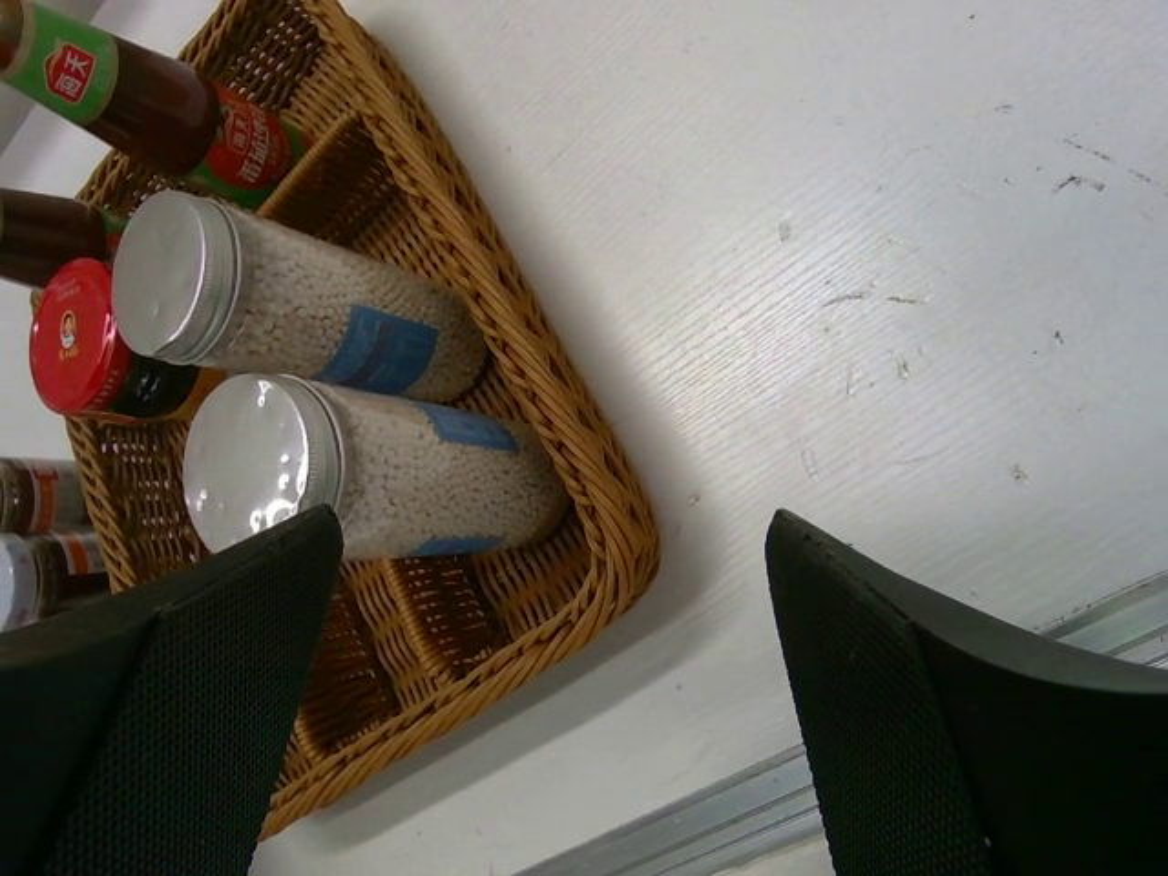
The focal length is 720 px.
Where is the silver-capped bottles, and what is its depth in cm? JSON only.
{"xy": [347, 466], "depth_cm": 20.8}
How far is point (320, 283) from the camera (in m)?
0.265
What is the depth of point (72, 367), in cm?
28.9
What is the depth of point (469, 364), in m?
0.345
